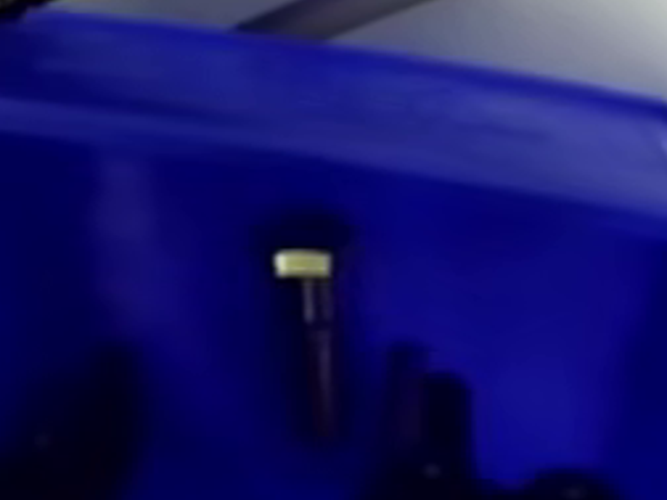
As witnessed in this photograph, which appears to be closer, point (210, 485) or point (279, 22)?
point (279, 22)

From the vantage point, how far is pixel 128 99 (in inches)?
4.96

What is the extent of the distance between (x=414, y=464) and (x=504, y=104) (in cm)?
6.2

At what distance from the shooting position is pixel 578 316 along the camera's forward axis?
0.20 meters

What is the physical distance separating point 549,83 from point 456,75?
0.02m

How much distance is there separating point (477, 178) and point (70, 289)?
11.4 cm

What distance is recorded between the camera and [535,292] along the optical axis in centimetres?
19.5

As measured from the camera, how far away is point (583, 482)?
12.3cm

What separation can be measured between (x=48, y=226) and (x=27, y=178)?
0.01 m

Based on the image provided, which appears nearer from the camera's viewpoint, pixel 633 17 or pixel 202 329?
pixel 633 17

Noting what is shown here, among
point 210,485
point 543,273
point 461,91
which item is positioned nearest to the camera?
point 461,91

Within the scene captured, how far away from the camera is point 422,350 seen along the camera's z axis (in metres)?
0.20

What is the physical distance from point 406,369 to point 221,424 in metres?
0.06

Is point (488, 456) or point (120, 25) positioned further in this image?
point (488, 456)

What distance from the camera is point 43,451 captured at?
0.14 m

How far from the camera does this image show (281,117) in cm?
12.7

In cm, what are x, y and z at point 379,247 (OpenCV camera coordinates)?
(0.9, 0.0, 19.5)

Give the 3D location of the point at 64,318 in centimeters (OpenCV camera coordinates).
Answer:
(-5.6, 1.4, 20.6)

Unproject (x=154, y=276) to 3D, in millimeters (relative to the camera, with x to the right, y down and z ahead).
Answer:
(-36, 5, 202)

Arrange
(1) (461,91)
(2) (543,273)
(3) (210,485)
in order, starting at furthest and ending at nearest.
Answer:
(3) (210,485), (2) (543,273), (1) (461,91)

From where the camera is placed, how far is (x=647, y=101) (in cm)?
17.8

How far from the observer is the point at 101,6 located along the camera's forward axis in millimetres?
188
